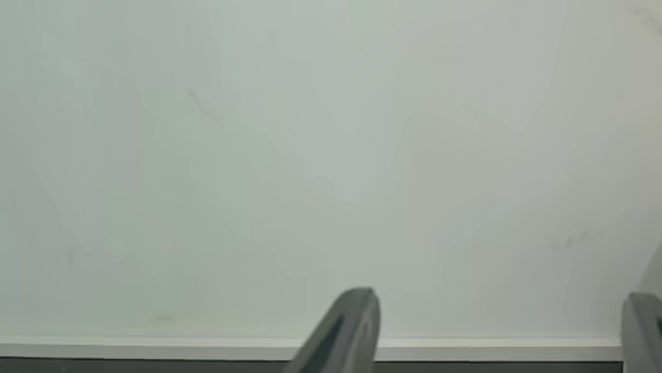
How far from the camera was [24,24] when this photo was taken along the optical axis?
683mm

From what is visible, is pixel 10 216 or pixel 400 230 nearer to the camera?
pixel 400 230

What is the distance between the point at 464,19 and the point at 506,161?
0.138 m

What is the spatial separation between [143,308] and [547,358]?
48.7 centimetres

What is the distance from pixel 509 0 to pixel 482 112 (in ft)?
0.335

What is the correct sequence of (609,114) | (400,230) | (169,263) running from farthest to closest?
(169,263), (400,230), (609,114)

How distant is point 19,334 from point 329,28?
0.589 metres

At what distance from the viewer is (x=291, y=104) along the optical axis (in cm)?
63.7

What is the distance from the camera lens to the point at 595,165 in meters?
0.567

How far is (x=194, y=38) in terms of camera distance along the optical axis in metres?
0.637

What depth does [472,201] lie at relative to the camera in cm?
62.4

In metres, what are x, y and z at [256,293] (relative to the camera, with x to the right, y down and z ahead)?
(-0.086, 0.125, 0.755)

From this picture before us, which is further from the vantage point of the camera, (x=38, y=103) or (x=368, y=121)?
(x=38, y=103)

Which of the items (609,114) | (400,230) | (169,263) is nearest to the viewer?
(609,114)

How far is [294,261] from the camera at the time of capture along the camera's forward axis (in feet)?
2.362

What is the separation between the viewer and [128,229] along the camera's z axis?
2.494ft

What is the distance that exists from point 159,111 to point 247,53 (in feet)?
0.381

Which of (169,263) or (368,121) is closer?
(368,121)

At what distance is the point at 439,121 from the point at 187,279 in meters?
0.361

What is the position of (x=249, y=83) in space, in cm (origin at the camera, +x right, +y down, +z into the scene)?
(-7.4, -9.6, 64.0)

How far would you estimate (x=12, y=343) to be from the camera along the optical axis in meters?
0.885

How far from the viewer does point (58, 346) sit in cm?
86.5

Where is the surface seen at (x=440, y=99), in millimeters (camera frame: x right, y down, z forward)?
(100, -83, 589)
